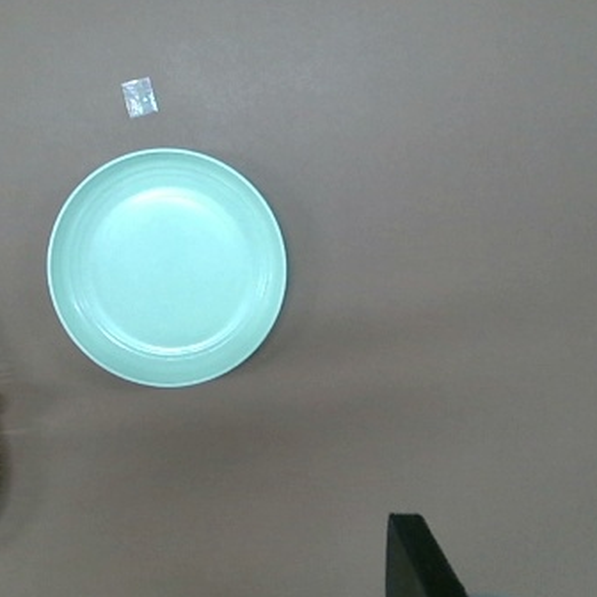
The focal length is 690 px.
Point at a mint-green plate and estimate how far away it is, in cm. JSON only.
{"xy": [166, 258], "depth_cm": 58.4}
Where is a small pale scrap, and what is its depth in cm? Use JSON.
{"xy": [139, 91], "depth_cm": 57.4}
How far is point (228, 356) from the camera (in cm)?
57.9
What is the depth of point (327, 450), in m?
0.606
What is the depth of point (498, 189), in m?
0.577
